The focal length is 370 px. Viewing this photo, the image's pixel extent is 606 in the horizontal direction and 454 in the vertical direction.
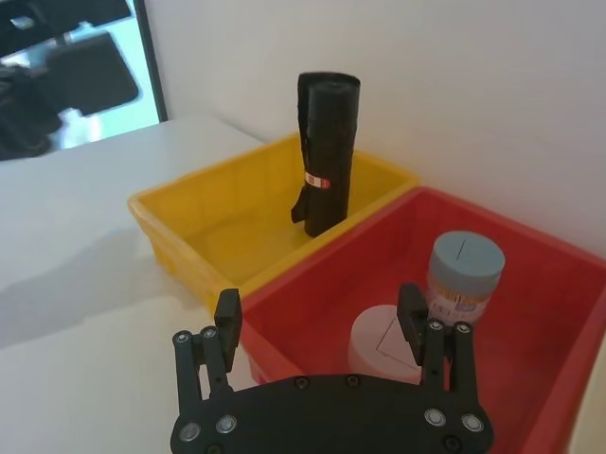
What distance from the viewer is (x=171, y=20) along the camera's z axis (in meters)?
0.701

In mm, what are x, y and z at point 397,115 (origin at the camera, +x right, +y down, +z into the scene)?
(104, -125, 417)

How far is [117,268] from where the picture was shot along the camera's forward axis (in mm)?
374

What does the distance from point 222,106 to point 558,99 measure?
1.799 ft

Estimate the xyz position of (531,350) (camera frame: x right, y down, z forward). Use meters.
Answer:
(0.180, 0.098, 0.292)

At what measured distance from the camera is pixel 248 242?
1.330 feet

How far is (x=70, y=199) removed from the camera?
0.473 m

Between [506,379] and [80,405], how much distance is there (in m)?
0.310

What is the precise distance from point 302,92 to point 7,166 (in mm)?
485

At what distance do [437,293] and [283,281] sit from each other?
0.113 meters

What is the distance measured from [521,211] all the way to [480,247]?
0.119 metres

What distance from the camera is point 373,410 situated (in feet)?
0.342

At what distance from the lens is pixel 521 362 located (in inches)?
11.18

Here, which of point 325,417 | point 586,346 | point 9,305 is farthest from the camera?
point 9,305

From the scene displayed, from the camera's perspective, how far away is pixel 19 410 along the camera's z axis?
260mm

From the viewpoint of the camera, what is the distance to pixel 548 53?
0.939 feet

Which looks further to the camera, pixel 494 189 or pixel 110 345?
pixel 494 189

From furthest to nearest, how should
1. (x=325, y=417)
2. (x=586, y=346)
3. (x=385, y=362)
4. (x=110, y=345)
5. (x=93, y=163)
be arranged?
(x=93, y=163)
(x=110, y=345)
(x=586, y=346)
(x=385, y=362)
(x=325, y=417)

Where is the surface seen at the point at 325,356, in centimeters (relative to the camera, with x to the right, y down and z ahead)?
(1.6, 10.1, 29.0)

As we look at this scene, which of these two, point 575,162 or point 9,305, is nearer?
point 575,162

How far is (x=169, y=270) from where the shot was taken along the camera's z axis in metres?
0.363

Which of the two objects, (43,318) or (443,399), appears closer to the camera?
(443,399)

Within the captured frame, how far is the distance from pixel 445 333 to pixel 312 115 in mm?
230
